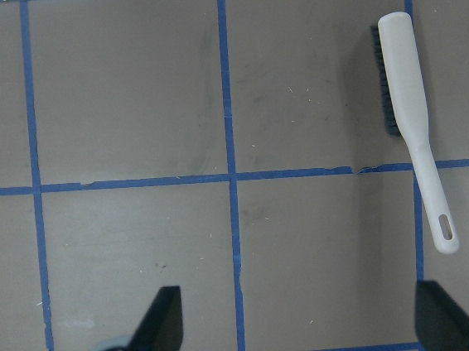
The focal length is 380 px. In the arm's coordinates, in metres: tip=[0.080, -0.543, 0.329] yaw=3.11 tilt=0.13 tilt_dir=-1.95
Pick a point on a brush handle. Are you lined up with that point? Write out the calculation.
Brush handle: at (435, 202)
Where the gripper would land: (268, 204)
Offset right in the picture ~ 0.180 m
Offset up in the picture ~ 0.006 m
Picture right, in the arm's axes = (cos(yaw), sin(yaw)) = (cos(3.11), sin(3.11)) = (-1.000, 0.032)
Picture up, in the arm's axes = (-sin(yaw), cos(yaw)) = (-0.032, -1.000)
Move = offset right * picture right + offset up * picture up = 0.180 * (-1.000, 0.032) + 0.006 * (-0.032, -1.000) = (-0.180, 0.000) m
Target = tip + move = (0.080, -0.543) + (-0.180, 0.000) = (-0.100, -0.543) m
Length of the move = sqrt((-0.180)**2 + 0.000**2) = 0.180 m
Lined up (within 0.02 m)? 0.180 >= 0.02, so no
